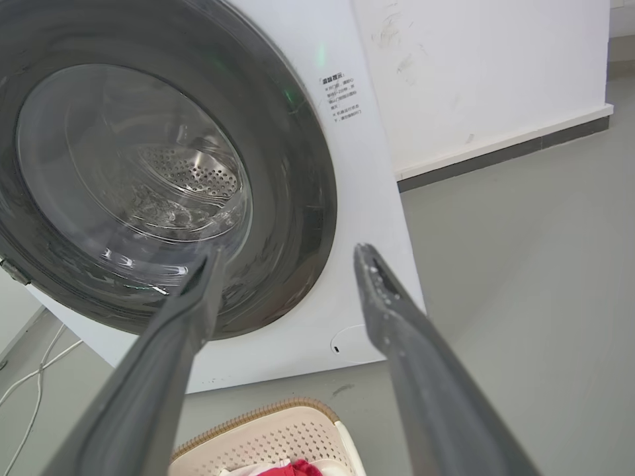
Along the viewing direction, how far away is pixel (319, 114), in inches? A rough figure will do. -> 14 in
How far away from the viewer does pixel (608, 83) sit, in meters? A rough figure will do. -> 1.16 m
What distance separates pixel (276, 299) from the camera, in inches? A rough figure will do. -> 18 in
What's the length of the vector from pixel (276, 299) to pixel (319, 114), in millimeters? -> 246 mm
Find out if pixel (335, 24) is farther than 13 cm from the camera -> yes
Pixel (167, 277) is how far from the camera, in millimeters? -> 484 mm
